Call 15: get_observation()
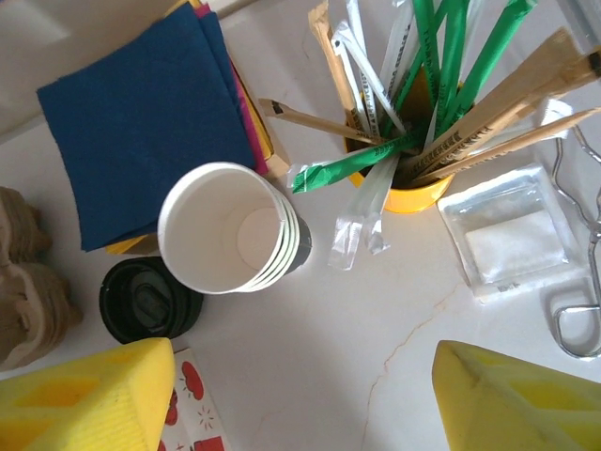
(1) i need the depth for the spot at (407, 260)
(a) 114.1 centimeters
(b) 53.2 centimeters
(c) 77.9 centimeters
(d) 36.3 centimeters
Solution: d
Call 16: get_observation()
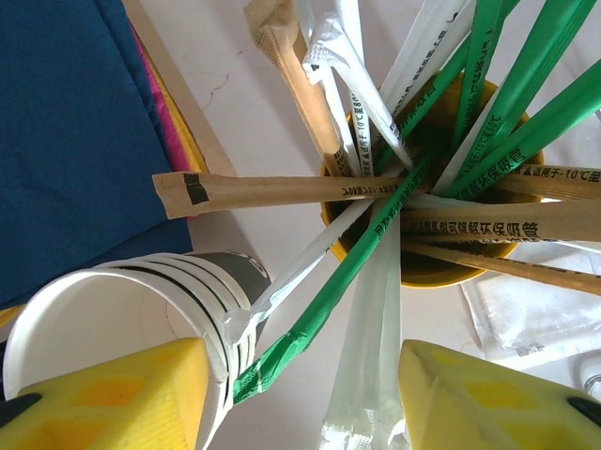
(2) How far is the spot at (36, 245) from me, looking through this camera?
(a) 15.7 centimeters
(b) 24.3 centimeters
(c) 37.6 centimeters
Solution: b
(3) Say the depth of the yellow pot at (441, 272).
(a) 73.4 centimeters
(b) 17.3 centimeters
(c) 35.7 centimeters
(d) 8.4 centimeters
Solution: b
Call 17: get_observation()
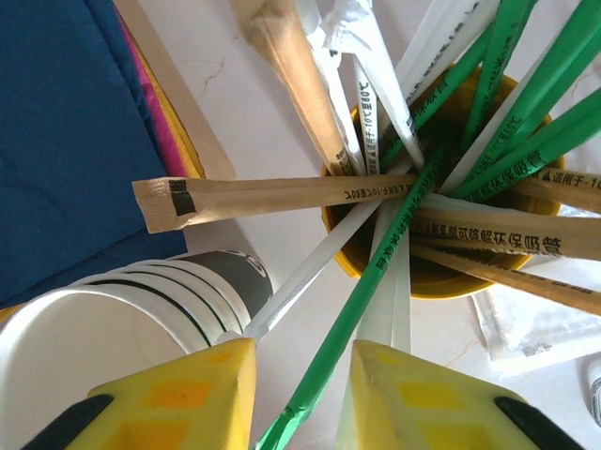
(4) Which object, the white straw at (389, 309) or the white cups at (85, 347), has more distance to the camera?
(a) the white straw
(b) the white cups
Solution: b
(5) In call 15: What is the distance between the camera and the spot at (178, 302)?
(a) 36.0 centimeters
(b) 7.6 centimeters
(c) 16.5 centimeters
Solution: a
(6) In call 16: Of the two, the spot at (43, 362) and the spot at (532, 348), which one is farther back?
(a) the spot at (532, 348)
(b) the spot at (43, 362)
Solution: a
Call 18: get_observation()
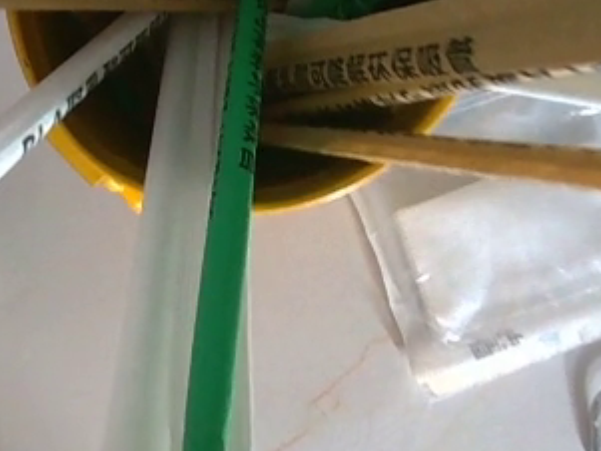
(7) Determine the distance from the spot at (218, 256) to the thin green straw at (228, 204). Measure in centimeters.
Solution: 0.9 centimeters.
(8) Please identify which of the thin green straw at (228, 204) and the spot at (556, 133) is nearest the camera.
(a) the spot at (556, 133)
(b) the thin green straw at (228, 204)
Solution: b
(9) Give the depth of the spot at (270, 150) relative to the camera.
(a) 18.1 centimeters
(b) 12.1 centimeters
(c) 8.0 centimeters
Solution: a
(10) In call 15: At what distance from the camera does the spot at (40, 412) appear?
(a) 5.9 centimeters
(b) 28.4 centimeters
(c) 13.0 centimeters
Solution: a
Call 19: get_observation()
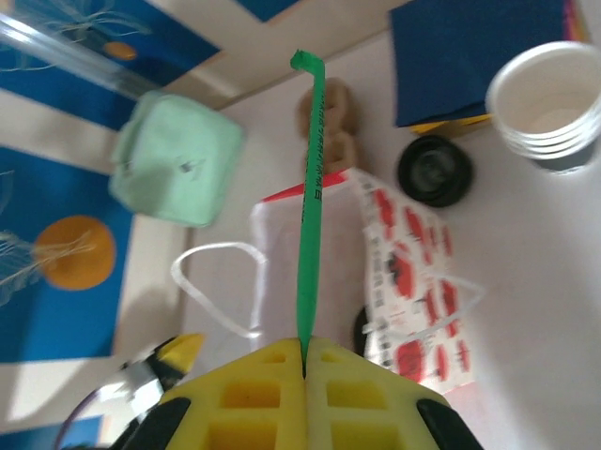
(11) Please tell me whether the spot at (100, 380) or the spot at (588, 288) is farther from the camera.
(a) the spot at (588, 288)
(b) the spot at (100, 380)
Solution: b
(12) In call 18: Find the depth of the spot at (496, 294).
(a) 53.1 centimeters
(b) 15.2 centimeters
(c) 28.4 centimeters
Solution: c
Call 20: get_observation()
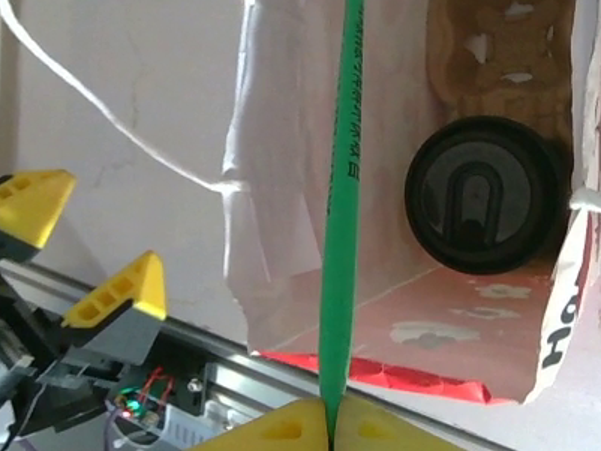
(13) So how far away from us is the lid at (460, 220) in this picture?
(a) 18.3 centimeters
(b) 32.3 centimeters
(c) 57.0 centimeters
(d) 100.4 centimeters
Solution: b
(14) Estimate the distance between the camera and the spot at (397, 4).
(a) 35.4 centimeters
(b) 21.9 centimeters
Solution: a
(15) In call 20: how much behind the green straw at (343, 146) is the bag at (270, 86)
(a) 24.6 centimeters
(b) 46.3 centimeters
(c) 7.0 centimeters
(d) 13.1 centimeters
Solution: d
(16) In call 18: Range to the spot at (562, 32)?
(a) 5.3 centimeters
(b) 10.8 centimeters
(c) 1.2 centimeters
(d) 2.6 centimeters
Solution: b
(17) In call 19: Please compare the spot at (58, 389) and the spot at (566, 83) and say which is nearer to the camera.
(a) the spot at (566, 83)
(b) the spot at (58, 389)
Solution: a
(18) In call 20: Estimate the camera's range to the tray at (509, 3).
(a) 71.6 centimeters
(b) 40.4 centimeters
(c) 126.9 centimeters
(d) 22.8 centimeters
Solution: b
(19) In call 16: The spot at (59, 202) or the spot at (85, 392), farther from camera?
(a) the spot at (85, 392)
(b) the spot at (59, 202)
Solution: b
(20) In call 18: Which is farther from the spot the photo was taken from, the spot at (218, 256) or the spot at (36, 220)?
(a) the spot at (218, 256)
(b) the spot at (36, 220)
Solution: b
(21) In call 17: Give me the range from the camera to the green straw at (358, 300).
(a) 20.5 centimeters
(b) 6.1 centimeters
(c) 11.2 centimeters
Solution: c
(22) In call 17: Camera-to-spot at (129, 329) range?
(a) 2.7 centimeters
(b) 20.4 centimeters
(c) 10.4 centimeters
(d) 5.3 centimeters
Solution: b
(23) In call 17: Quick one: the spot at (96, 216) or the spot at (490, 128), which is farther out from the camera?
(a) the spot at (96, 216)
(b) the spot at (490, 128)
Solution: a
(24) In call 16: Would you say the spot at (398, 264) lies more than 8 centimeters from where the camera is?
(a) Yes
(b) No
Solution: a
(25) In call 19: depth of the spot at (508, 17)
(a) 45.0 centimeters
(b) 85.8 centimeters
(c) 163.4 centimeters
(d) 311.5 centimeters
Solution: a
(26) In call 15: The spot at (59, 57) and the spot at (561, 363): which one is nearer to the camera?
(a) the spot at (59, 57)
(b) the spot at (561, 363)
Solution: b
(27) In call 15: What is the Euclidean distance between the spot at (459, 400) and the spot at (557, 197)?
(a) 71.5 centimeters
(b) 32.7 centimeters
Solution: b
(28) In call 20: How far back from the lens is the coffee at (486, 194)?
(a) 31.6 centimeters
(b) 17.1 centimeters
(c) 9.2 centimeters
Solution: a
